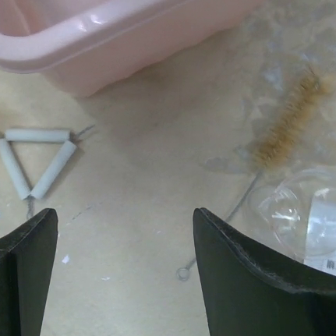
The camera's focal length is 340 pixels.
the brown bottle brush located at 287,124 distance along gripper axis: 13.2 centimetres
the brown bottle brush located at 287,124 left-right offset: right by 13.5 centimetres
